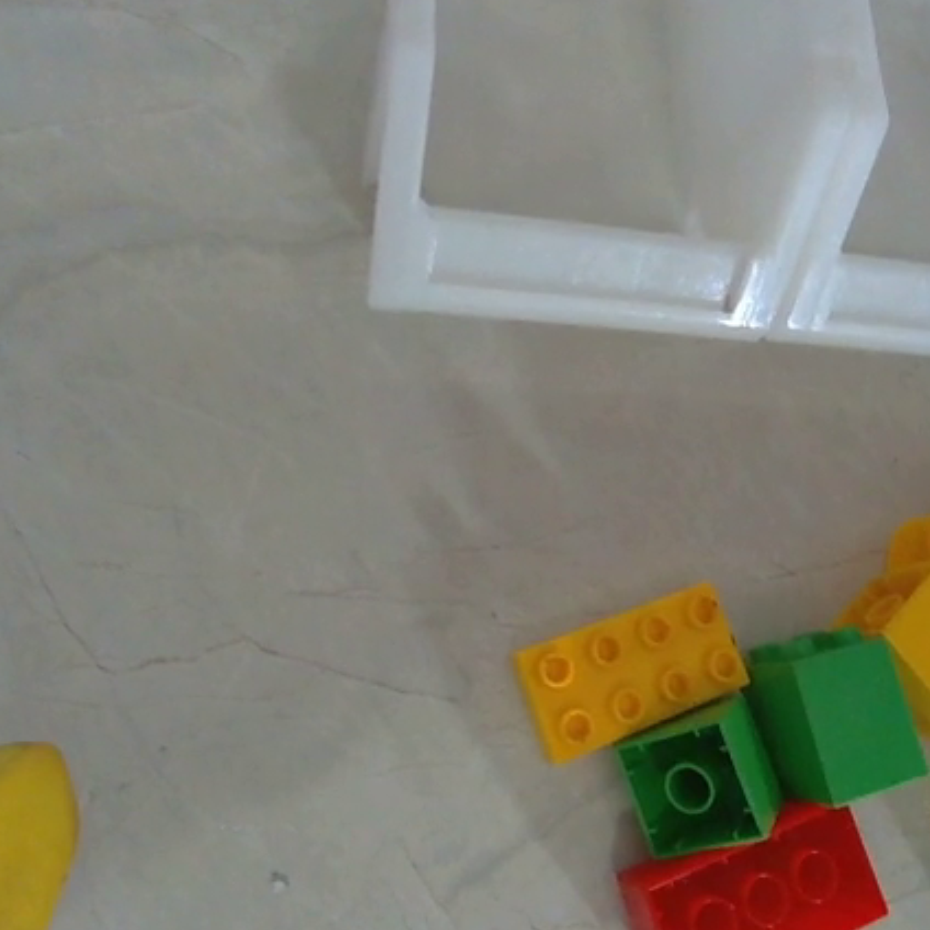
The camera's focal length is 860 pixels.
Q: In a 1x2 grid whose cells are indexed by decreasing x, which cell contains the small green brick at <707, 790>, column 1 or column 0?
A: Column 0
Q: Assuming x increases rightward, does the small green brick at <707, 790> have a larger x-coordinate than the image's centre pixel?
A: Yes
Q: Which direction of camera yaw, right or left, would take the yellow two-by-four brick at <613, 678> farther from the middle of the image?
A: Left
